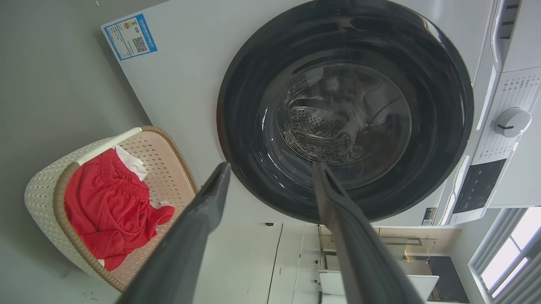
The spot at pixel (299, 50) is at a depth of 13.7 inches.
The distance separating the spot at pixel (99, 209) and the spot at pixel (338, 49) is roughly 20.1 inches.
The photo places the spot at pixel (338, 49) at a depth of 13.4 inches.
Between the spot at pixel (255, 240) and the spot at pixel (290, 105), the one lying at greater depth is the spot at pixel (255, 240).
